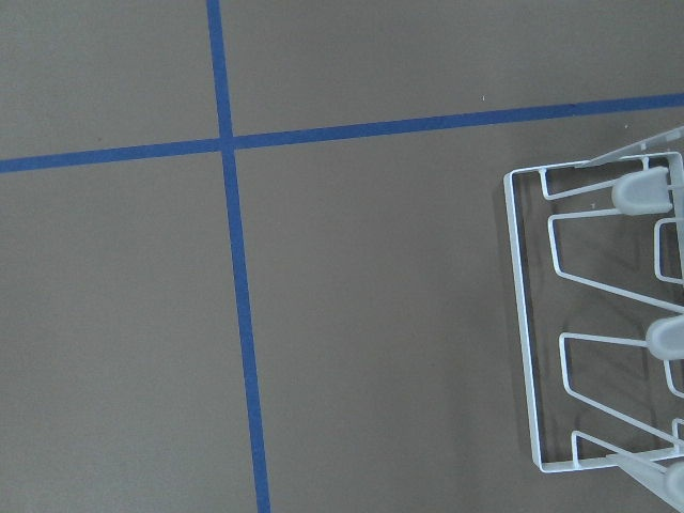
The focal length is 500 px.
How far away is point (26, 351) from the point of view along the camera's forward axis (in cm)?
38.5

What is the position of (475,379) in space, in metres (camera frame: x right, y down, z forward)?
(0.102, 0.093, 0.381)

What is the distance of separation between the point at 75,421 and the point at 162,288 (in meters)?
0.12

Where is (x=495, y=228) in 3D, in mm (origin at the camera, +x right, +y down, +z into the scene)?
(118, -23, 382)

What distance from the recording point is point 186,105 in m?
0.38

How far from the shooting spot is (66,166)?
38.4 centimetres

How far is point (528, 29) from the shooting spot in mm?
381

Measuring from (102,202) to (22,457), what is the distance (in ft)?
0.69

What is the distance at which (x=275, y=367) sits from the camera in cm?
38.3

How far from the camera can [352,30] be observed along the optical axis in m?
0.38

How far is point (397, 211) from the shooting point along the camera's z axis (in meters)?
0.38

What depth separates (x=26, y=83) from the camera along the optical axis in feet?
1.26

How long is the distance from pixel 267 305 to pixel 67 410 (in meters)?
0.18

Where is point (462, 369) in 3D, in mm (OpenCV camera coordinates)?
(92, 85, 382)

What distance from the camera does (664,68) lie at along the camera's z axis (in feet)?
1.25

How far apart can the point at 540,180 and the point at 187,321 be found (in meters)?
0.29

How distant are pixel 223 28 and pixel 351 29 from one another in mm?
98

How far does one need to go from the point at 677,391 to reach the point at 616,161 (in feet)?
0.60
